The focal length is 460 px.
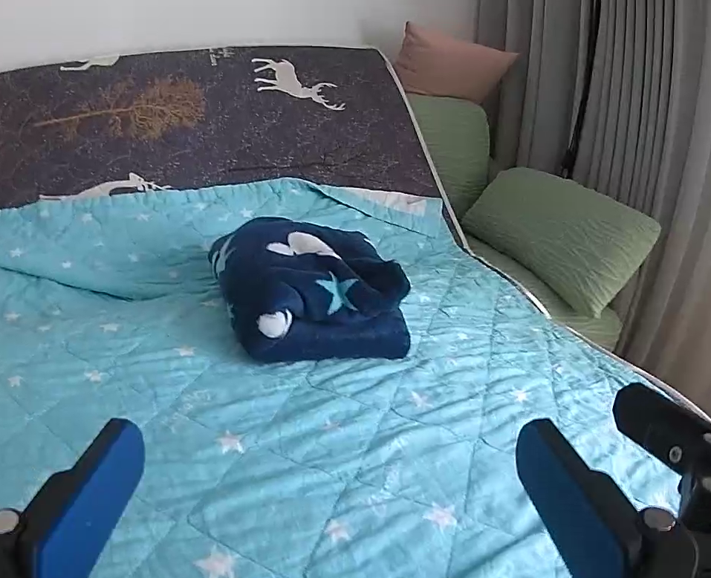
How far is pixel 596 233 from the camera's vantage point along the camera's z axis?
1.096m

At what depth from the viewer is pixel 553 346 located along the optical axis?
0.759 m

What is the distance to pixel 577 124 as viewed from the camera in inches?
50.25

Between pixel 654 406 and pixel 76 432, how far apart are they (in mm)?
513

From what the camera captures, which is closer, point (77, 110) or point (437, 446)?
point (437, 446)

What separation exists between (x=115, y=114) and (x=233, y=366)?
83.4 centimetres

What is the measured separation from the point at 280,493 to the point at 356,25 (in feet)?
4.656

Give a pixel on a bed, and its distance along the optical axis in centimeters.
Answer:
(274, 534), 33.3 centimeters

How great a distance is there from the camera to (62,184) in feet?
2.908

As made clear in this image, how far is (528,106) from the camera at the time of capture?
1428 millimetres

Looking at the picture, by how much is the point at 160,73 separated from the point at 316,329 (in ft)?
3.158

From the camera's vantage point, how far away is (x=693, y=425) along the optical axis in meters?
0.175

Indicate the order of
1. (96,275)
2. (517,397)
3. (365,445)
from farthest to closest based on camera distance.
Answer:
(96,275) → (517,397) → (365,445)

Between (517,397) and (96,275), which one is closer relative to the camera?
(517,397)

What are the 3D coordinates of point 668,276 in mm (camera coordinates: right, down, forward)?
(917, -41, 1115)

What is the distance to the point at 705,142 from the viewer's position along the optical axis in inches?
35.66

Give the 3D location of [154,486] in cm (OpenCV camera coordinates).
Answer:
(-17.9, 17.8, 35.6)

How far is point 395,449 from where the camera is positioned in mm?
453
